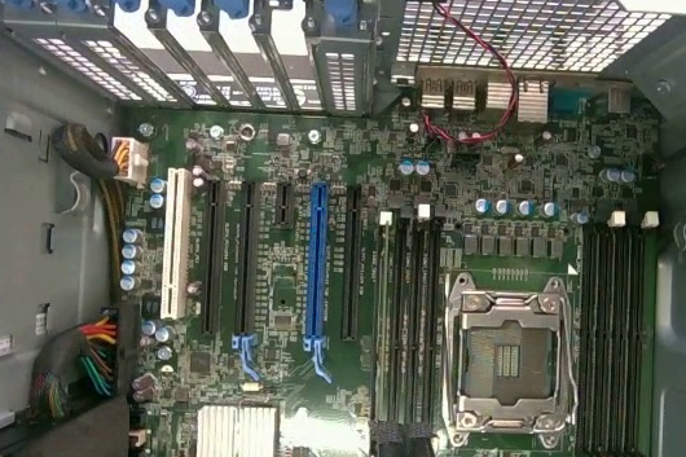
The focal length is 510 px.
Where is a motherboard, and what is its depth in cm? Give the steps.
Pixel: (321, 267)
Edge pixels: (143, 314), (653, 307)
Apparent size = √((653 − 143)² + (314 − 307)²) = 510 px
True size ≈ 30.7 cm
Distance = focal length × true size / apparent size = 510 × 30.7 / 510 = 30.7 cm
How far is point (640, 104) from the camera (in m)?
0.314
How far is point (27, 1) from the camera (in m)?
0.191
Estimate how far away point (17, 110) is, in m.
0.216
